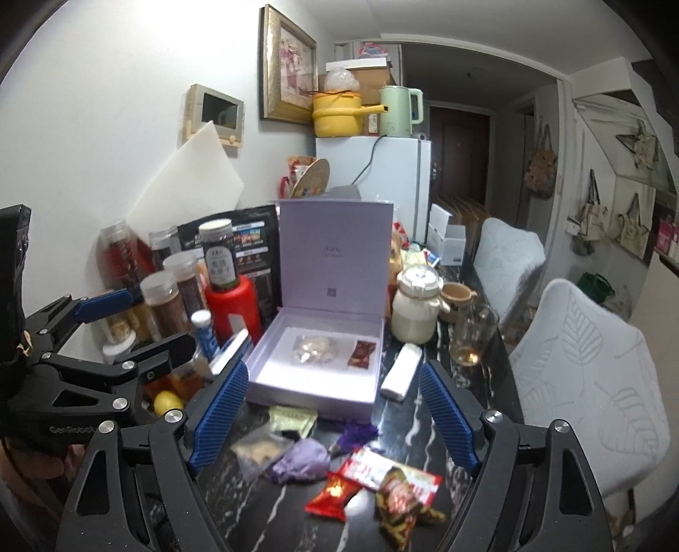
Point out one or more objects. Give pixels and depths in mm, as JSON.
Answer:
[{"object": "open box", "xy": [361, 340], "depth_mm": 537}, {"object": "red packet", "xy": [335, 495], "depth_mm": 245}]

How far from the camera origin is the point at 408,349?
19.48 inches

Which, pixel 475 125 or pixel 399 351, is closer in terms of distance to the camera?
pixel 399 351

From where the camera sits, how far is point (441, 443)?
1.078ft

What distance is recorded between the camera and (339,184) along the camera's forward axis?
1113mm

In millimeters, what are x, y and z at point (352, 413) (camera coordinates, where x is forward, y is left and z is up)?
(368, -27, -189)

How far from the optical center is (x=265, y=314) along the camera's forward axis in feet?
1.946

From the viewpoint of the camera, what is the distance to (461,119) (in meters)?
2.850

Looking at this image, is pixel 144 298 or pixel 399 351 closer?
pixel 144 298

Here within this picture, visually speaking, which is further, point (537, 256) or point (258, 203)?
point (258, 203)

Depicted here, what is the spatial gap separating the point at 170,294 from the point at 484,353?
612 millimetres

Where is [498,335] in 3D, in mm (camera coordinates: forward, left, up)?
(547, -404, -113)

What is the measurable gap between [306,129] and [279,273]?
907 mm

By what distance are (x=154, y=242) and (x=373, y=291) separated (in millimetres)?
433

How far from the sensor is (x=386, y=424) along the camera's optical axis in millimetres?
373

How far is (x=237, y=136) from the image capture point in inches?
25.00

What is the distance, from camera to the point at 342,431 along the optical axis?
36.5cm

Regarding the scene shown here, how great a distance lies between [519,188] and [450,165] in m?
1.186
